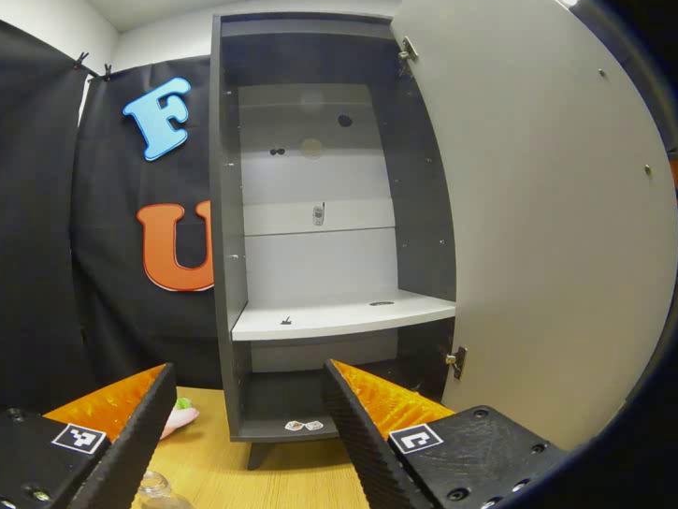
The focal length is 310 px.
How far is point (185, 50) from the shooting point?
1.15m

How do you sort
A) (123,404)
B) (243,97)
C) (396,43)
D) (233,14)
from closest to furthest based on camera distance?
1. (123,404)
2. (233,14)
3. (396,43)
4. (243,97)

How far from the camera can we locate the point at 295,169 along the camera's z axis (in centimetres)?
65.1

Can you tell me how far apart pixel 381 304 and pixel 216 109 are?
1.448 ft

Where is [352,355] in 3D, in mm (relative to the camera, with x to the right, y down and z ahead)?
(40, 255, 644)

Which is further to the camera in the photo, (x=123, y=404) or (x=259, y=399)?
(x=259, y=399)

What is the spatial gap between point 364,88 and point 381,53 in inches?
7.09

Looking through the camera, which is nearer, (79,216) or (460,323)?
(460,323)

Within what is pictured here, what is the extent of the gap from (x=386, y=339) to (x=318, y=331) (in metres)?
0.34

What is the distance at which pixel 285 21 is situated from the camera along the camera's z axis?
0.39m

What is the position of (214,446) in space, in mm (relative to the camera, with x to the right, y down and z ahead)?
(-216, 462, 463)

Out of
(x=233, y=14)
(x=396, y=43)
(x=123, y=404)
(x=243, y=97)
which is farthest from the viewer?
(x=243, y=97)

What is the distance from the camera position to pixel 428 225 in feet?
1.79

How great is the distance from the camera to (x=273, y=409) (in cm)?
43.8

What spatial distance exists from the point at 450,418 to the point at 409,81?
60.0cm

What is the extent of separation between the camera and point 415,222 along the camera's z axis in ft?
1.96

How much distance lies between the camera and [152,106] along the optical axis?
772mm

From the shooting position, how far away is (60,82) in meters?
0.49

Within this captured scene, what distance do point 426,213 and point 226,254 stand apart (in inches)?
14.54

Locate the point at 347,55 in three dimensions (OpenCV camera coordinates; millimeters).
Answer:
(51, -468, 508)

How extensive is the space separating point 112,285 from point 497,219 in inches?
36.89

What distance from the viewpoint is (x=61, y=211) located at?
1.937ft
